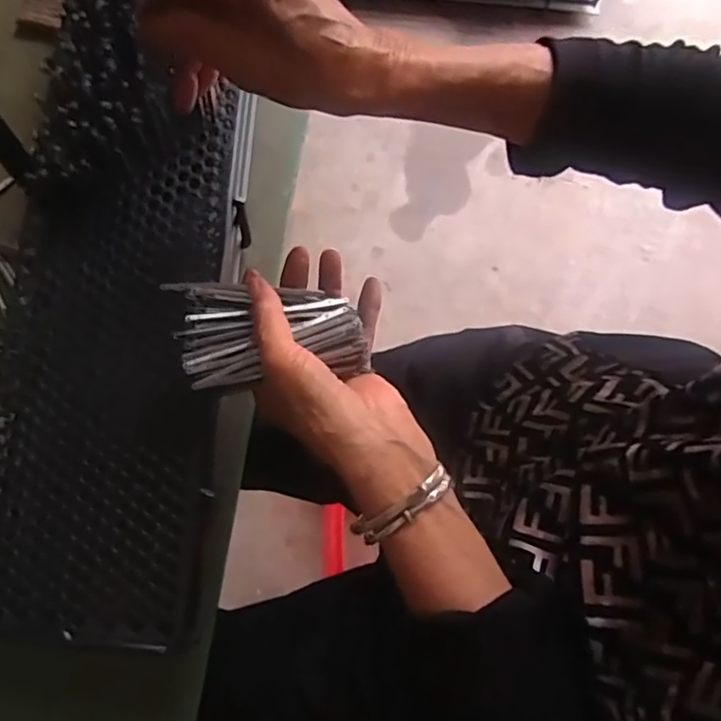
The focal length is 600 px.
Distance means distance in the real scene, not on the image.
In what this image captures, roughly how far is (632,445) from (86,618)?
1.056 feet

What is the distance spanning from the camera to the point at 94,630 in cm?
34.0

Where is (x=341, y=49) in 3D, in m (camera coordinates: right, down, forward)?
(-0.012, -0.158, 0.319)

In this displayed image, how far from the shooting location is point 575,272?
121.3 cm

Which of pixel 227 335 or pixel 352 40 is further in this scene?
pixel 227 335

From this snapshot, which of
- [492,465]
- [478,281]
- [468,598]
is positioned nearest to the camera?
[468,598]

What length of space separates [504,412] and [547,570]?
0.384ft

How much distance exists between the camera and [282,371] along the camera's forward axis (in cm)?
33.3

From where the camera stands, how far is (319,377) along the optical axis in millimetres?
333

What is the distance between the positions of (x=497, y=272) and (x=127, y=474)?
963 millimetres

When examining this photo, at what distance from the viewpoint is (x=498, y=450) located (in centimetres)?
43.1

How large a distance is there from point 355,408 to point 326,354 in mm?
48

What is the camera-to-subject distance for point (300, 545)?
102.9cm

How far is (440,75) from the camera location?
1.137 feet

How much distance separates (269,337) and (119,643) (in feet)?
0.666

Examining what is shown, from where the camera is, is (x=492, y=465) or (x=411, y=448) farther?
(x=492, y=465)

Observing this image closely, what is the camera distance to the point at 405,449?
1.057ft

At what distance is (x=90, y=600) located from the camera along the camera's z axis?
1.128 ft

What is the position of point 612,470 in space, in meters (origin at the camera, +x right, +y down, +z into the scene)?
(0.126, 0.057, 0.323)

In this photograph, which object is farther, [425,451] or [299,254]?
[299,254]

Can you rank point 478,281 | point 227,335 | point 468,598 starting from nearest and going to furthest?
1. point 468,598
2. point 227,335
3. point 478,281

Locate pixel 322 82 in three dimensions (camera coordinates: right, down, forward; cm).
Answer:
(-2.2, -14.6, 32.7)

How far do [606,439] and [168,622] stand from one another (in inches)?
10.76
